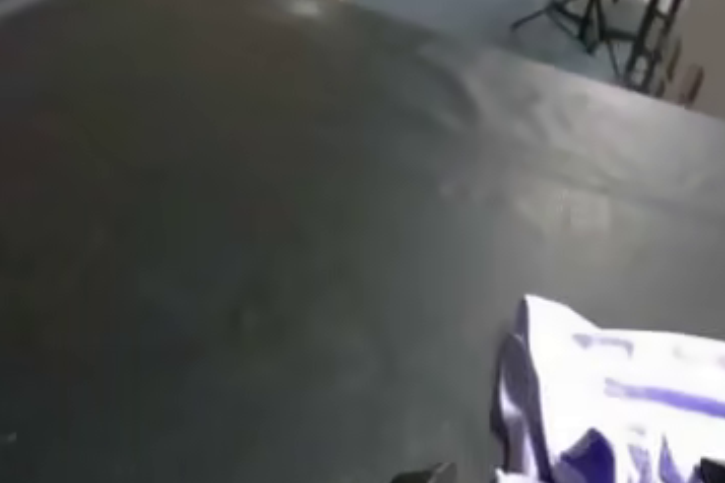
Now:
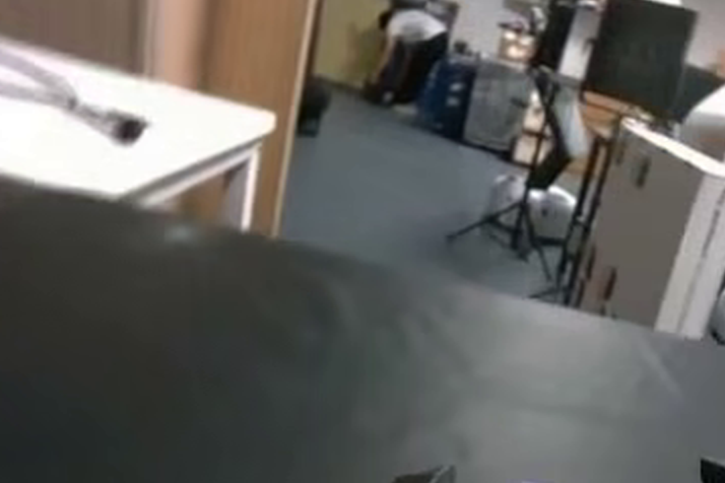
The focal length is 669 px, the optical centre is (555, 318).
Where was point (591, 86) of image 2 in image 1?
out of view
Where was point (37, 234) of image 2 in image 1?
out of view
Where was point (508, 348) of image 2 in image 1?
[642, 146]
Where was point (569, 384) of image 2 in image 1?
[704, 187]
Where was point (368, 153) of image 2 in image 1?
out of view
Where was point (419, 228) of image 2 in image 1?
[483, 12]
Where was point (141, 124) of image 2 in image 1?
out of view
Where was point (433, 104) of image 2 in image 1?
out of view
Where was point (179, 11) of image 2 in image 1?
out of view
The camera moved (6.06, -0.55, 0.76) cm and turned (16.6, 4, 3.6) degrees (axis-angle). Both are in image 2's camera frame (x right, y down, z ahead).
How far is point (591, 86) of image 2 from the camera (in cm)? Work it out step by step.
Same point in image 1: out of view, so can't triangulate
Depth ≈ 221.5 cm
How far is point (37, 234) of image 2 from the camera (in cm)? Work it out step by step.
Same point in image 1: out of view, so can't triangulate
Depth ≈ 45.5 cm
